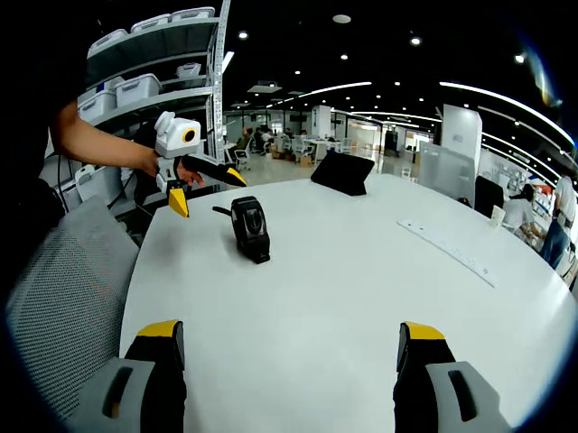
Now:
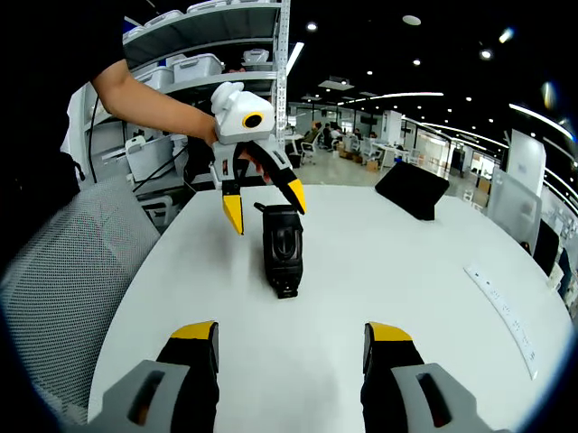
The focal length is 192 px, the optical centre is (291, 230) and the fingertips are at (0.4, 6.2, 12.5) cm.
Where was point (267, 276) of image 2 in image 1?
[243, 252]
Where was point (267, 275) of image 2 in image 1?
[243, 251]
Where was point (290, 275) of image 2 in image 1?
[261, 243]
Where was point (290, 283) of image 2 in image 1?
[262, 250]
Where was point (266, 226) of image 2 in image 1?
[237, 213]
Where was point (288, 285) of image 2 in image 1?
[261, 252]
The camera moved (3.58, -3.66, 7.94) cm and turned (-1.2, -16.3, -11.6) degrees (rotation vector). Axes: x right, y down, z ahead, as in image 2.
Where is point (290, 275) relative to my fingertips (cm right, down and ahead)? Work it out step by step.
Match in image 1: (261, 243)
Lens distortion: small
Corrected for the turn = (261, 243) rotated by (1.2, 16.3, 11.6) degrees = (314, 238)
Disparity in y = 238 - 275 = -37 px
Pixels from centre = 238 - 230 = 8 px
Depth = (focal length * move down - pixels from centre * move ahead) / disparity = (192 * (-3.66) - 8 * 7.94) / (-37) = (-702.72 - 63.52) / (-37) = -766.24 / (-37) = 20.7 cm
Right of the camera = (x - centre x) * depth / focal length = (290 - 291) * 20.7 / 192 = -0.1 cm
Down from the camera = (y - centre y) * depth / focal length = (275 - 230) * 20.7 / 192 = 4.9 cm
From the fingertips = (right, down, depth) - fingertips = (-0.1, 4.9, 20.7) - (0.4, 6.2, 12.5) = (-0.5, -1.3, 8.2) cm
Between the fingers? no
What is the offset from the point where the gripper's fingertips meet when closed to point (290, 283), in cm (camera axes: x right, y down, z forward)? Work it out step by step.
Match in image 1: (262, 250)
Lens distortion: small
Corrected for the turn = (262, 250) rotated by (1.2, 16.3, 11.6) degrees = (314, 245)
Disparity in y = 245 - 283 = -38 px
Pixels from centre = 245 - 230 = 15 px
Depth = (focal length * move down - pixels from centre * move ahead) / disparity = (192 * (-3.66) - 15 * 7.94) / (-38) = (-702.72 - 119.1) / (-38) = -821.82 / (-38) = 21.6 cm
Right of the camera ≈ -0.2 cm
Down from the camera ≈ 6.1 cm
From the fingertips = (right, down, depth) - fingertips = (-0.2, 6.1, 21.6) - (0.4, 6.2, 12.5) = (-0.6, -0.1, 9.1) cm
Between the fingers? no
